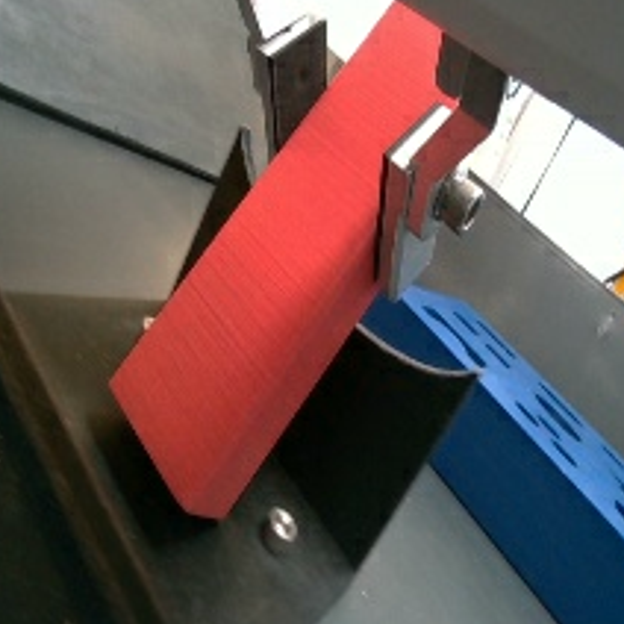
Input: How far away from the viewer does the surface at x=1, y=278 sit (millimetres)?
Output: 166
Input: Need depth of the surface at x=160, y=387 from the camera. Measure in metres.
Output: 0.125
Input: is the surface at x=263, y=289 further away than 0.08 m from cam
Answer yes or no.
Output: yes
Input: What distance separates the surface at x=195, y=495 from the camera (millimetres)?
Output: 118
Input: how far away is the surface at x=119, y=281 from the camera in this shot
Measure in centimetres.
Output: 21.1
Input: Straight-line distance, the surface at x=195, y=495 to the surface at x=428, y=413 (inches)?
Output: 2.9
